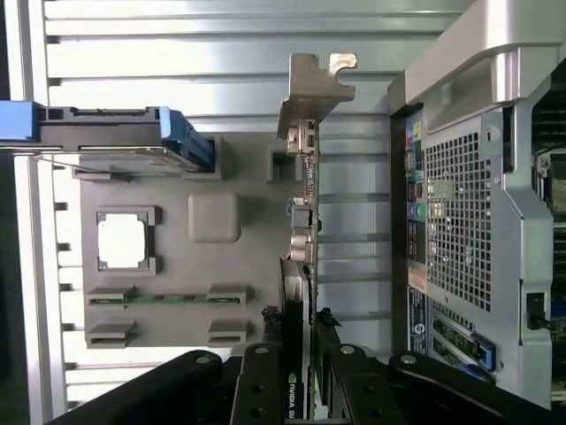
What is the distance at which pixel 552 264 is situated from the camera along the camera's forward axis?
0.18 m

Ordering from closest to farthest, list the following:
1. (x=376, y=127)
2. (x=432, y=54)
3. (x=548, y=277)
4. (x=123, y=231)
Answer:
(x=548, y=277) → (x=432, y=54) → (x=123, y=231) → (x=376, y=127)

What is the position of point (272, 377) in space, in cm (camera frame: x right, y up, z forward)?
(-0.2, -4.2, 9.1)

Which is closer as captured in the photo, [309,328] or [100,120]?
[309,328]

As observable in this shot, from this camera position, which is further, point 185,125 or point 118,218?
point 118,218

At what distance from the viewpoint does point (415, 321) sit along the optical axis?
1.102ft

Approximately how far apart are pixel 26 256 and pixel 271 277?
0.24 meters

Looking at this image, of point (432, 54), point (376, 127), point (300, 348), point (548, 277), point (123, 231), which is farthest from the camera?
point (376, 127)

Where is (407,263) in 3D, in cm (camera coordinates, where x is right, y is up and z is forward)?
(11.9, -4.5, 33.2)

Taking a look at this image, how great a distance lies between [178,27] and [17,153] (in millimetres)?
210

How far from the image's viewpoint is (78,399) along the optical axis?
349mm

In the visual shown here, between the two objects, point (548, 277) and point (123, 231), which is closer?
point (548, 277)

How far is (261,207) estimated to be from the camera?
338 millimetres

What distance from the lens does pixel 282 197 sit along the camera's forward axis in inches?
13.35

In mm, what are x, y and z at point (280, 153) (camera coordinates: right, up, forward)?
(-1, 54, 300)

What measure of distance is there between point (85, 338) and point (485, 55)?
0.38m

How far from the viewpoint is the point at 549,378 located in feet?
0.60

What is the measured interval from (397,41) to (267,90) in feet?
0.45

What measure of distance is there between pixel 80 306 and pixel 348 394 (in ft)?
1.12

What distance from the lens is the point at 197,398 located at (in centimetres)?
9.5

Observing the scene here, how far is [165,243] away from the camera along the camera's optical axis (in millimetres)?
337

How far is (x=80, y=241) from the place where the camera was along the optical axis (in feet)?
1.12

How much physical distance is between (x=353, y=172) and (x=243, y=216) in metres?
0.12
